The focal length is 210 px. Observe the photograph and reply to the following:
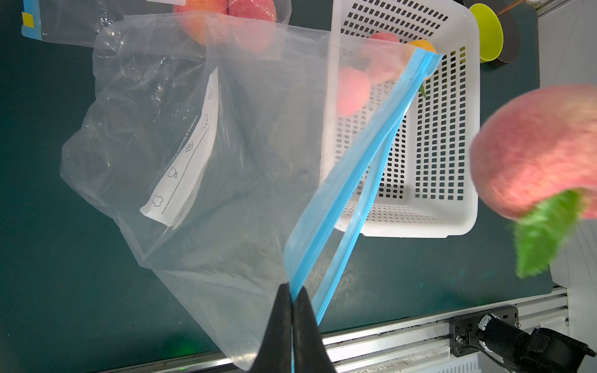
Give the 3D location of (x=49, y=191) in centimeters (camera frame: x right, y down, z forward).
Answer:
(-30.4, 1.3, 25.8)

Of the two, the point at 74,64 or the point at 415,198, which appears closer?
the point at 74,64

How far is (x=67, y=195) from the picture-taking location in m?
0.26

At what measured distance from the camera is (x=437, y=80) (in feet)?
1.28

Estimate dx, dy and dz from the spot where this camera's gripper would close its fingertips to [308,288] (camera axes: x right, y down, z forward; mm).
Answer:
(21, 105, 225)

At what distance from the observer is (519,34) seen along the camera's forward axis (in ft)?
1.79

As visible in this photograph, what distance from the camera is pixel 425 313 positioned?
42.3 cm

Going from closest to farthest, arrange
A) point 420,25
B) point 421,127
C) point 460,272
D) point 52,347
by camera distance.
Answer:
point 52,347 < point 420,25 < point 421,127 < point 460,272

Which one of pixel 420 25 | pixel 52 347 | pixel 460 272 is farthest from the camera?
pixel 460 272

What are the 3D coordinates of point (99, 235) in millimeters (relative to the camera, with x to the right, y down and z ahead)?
(-255, 67, 271)

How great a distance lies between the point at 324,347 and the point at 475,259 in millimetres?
572

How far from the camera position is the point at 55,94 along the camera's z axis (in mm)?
262

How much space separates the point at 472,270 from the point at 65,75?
0.78 m

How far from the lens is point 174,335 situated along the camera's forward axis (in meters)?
0.29

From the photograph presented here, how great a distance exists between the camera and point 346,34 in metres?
0.37

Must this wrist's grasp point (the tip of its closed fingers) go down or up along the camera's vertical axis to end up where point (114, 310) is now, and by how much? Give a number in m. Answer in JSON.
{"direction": "down", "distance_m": 0.111}

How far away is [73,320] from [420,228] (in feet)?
1.54

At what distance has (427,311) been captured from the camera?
16.68 inches

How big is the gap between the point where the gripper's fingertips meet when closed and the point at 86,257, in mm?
321

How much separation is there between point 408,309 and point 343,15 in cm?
51.5

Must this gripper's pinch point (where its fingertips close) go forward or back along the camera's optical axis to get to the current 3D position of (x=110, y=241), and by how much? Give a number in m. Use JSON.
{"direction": "forward", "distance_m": 0.179}

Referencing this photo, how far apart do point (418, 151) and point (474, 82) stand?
13.0cm

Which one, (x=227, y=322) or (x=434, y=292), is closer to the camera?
(x=227, y=322)

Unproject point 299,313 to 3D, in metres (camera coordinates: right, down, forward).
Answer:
(0.002, 0.045, 0.075)

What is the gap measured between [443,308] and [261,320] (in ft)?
1.26

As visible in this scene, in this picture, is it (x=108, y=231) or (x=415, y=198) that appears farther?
(x=415, y=198)

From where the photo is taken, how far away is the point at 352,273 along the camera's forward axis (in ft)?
1.24
